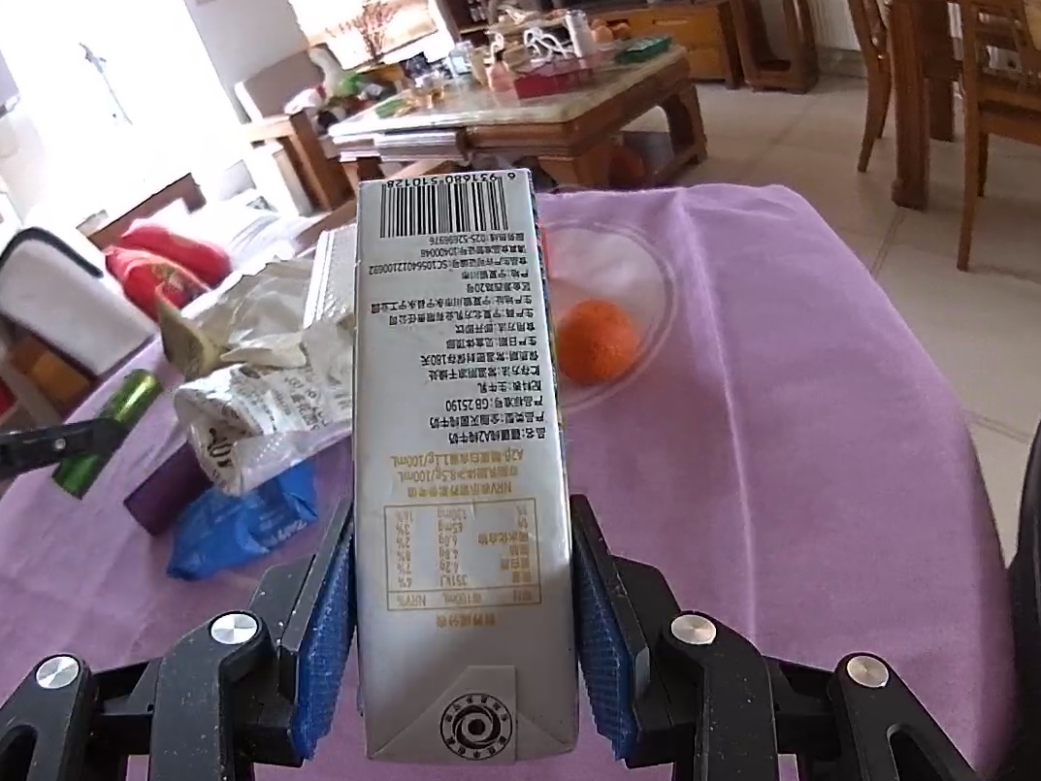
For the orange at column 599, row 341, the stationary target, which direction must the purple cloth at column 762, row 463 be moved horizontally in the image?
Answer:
Left
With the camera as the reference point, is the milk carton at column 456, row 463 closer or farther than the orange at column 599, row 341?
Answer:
Closer
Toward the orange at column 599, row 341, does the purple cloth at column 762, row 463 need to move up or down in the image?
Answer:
Up
